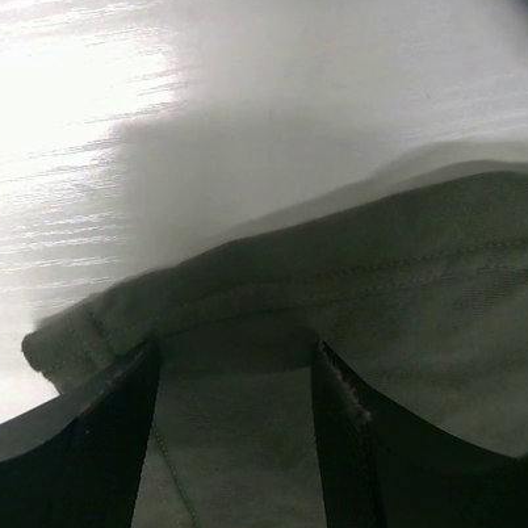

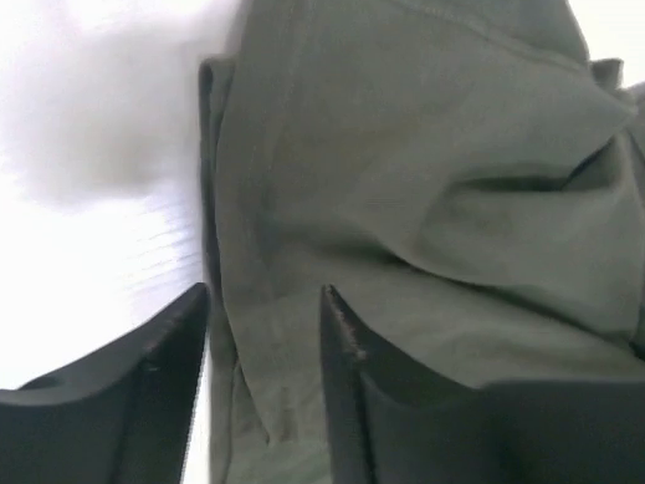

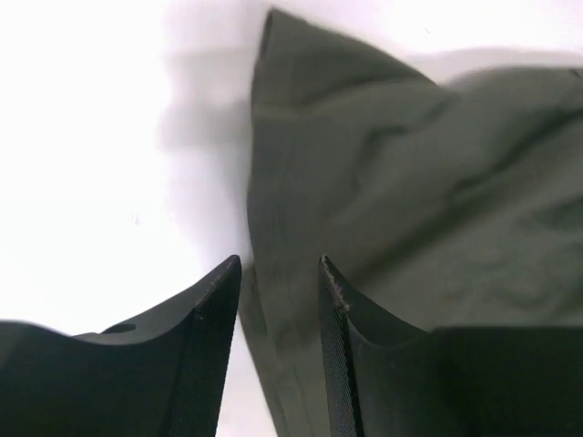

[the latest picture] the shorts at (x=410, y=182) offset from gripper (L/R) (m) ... 0.085 to the right
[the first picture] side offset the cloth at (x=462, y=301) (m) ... 0.063 to the right
